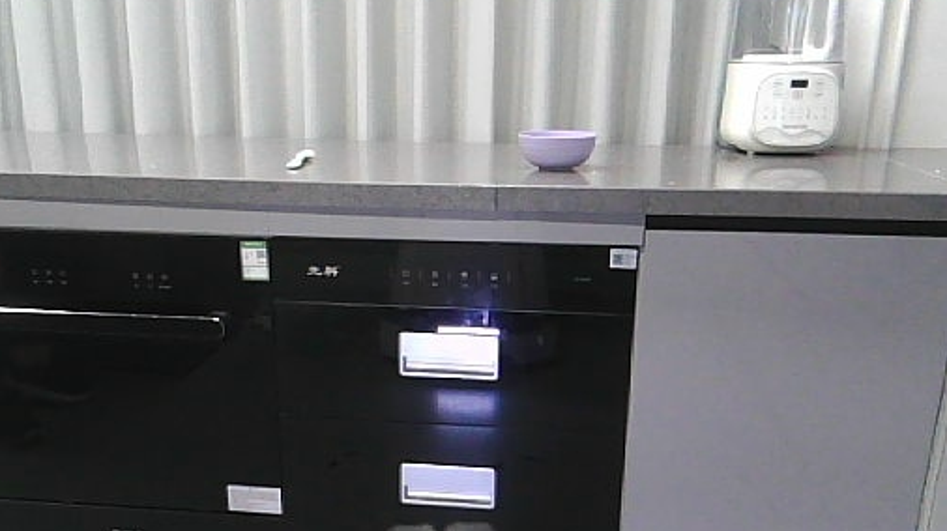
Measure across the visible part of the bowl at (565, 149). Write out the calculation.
True size ≈ 12.0 cm
Opposite edges: (521, 149), (592, 149)
Size in pixels = 592 - 521 = 71 px
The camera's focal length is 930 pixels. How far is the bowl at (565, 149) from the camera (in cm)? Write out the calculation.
Depth = focal length * true size / size in pixels = 930 * 12.0 / 71 = 157.2 cm
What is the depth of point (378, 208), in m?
1.435
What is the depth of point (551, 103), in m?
1.996
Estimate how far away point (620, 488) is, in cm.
154.3
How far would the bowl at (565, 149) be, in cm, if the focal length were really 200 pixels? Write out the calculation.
Depth = focal length * true size / size in pixels = 200 * 12.0 / 71 = 33.8 cm
